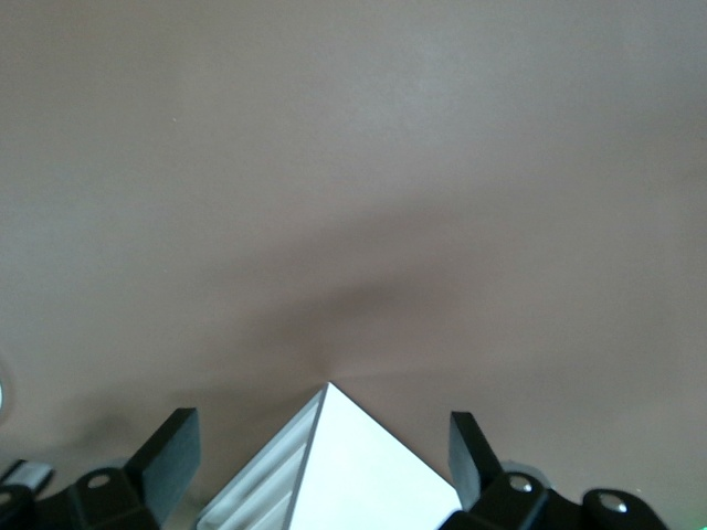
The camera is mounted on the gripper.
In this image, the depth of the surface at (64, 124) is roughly 17.7 in.
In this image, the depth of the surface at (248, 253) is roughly 18.6 in.
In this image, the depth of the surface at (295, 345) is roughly 19.5 in.
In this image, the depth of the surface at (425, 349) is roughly 19.1 in.
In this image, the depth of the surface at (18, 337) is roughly 20.5 in.
